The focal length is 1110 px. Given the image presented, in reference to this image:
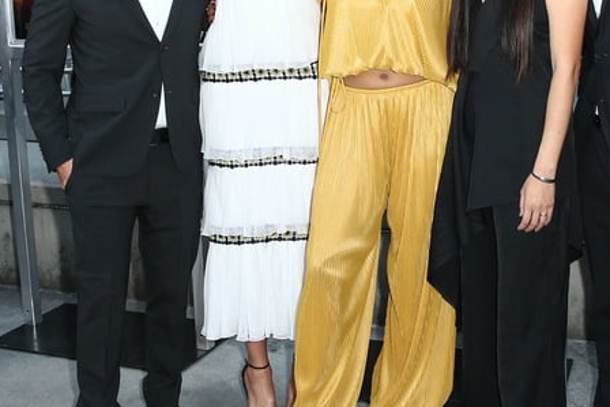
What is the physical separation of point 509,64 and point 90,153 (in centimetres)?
131

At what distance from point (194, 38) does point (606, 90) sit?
131 cm

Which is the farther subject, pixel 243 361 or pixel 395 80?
pixel 243 361

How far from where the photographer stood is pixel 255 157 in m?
3.55

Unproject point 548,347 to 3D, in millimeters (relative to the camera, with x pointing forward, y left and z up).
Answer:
(3168, -701, -416)

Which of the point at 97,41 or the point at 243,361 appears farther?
the point at 243,361

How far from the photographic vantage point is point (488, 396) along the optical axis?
3667 millimetres

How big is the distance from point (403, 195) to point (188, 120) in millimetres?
721

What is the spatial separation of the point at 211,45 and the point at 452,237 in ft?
3.20

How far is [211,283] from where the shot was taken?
12.1 feet

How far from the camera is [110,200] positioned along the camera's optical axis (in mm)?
3463

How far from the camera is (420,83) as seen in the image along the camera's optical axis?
10.8ft

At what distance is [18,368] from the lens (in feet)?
15.2

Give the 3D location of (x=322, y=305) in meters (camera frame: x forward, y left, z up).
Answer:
(3.42, -0.05, -0.31)

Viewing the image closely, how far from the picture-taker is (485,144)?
3.07m

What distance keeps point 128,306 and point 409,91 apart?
2598 millimetres

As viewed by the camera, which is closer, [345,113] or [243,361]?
[345,113]

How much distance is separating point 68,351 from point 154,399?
109 cm

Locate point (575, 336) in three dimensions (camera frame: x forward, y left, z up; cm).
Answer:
(475, -117, -58)

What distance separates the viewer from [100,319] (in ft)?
11.5

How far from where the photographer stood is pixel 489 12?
9.90 feet
